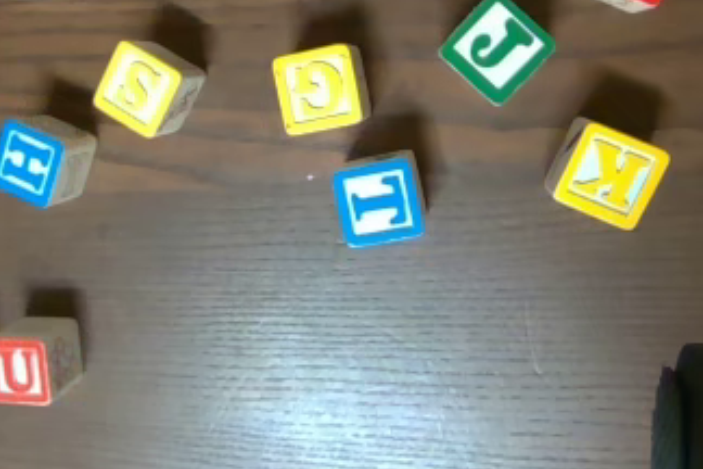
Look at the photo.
**Determine the physical width of the block at (148, 92).**
approximately 3.7cm

**If I'm looking through this camera, how far away is the yellow-faced cube at (610, 168)?**
approximately 24.5cm

**What's the straight distance from the block at (148, 92) over to the yellow-faced cube at (610, 168)?**
approximately 17.5cm

